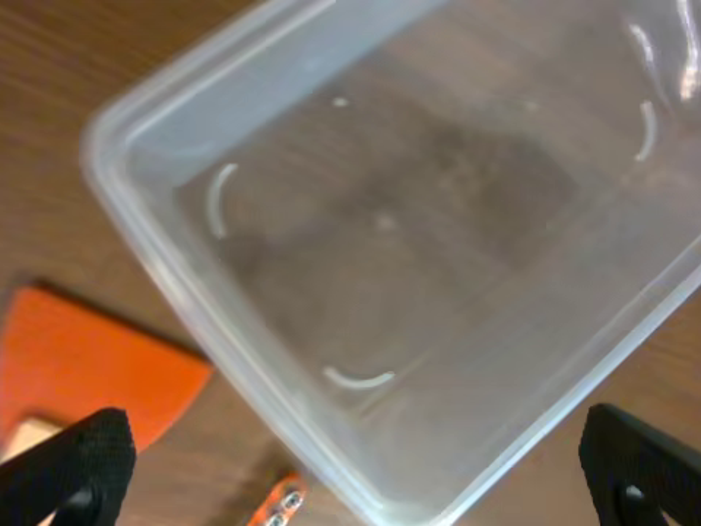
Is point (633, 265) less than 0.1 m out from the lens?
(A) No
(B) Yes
(A) No
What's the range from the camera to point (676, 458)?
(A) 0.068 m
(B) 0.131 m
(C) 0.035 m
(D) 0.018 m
(A) 0.068 m
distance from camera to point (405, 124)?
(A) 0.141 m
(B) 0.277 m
(B) 0.277 m
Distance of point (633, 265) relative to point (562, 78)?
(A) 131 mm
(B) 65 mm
(A) 131 mm
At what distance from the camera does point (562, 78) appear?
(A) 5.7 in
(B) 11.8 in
(B) 11.8 in
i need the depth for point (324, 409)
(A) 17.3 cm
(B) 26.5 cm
(B) 26.5 cm
